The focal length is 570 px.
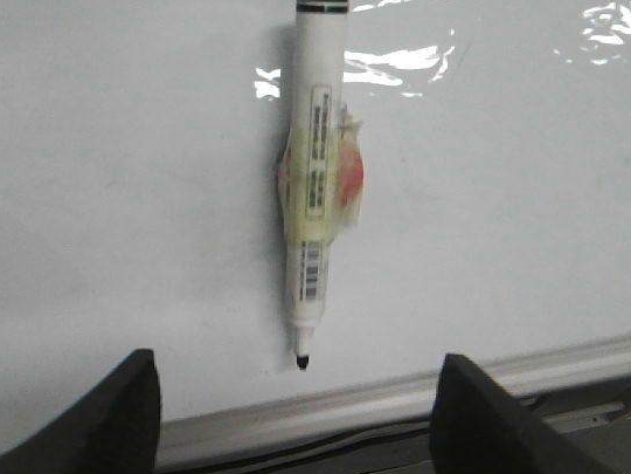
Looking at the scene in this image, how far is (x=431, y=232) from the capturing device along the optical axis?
222 millimetres

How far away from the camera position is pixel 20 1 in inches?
6.78

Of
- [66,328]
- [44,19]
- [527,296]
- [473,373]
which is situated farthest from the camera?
[527,296]

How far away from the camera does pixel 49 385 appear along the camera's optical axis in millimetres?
220

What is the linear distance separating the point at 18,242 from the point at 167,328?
6.1 cm

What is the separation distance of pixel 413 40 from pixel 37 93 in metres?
0.12

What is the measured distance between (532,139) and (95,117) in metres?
0.15

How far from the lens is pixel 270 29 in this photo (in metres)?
0.19

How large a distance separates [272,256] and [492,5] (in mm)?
115

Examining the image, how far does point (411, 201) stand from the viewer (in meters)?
0.22

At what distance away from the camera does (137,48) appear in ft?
0.60

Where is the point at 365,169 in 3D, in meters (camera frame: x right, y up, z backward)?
(0.018, 0.025, -0.208)

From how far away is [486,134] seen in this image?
21.1 cm

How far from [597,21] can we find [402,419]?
170 millimetres

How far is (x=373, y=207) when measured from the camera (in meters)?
0.21

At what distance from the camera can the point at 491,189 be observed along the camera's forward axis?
219mm

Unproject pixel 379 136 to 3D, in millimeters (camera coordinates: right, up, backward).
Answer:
(23, 36, -205)

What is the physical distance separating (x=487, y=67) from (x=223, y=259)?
116 mm

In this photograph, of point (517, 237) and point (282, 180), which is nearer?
point (282, 180)

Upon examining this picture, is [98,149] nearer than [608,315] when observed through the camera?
Yes

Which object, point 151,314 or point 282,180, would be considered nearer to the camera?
point 282,180

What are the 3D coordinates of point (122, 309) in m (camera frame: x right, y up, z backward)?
(-0.072, -0.027, -0.214)

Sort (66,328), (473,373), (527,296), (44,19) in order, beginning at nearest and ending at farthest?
1. (473,373)
2. (44,19)
3. (66,328)
4. (527,296)
